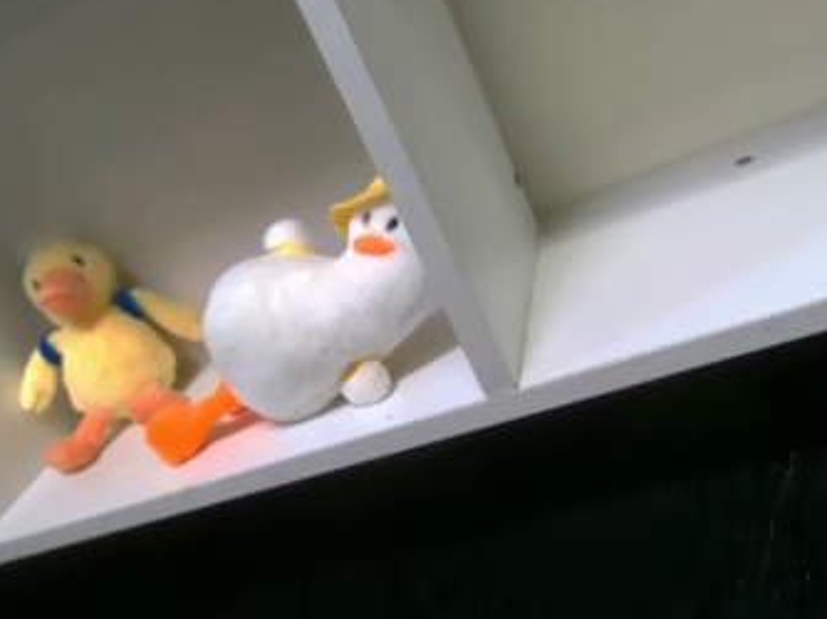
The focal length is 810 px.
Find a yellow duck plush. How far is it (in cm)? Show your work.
Location: (102, 352)
Opposite edges: (32, 353), (173, 359)
Apparent span = √((173 - 32)² + (359 - 353)²) = 141 px
True span ≈ 8.6 cm
Distance = focal length × true span / apparent span = 810 × 8.6 / 141 = 49.4 cm
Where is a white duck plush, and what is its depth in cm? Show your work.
Location: (310, 315)
Opposite edges: (245, 261), (313, 413)
Apparent span = √((313 - 245)² + (413 - 261)²) = 167 px
True span ≈ 7.5 cm
Distance = focal length × true span / apparent span = 810 × 7.5 / 167 = 36.4 cm
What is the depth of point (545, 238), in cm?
44.1
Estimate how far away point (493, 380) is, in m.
0.315
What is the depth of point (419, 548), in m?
0.407
